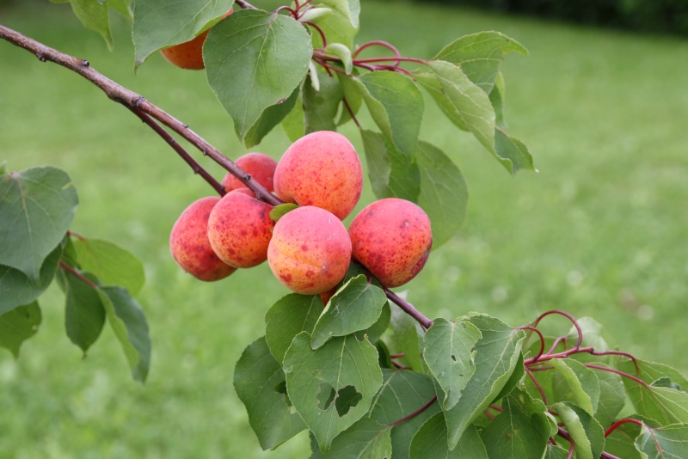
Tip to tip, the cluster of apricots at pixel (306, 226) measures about 131 mm.
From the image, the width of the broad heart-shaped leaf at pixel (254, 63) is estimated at 52 mm.
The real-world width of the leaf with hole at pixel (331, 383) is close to 55 mm.
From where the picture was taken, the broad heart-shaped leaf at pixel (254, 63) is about 577 mm away.
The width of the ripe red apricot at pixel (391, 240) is 41 mm.
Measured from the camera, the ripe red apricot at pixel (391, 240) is 563 mm away.
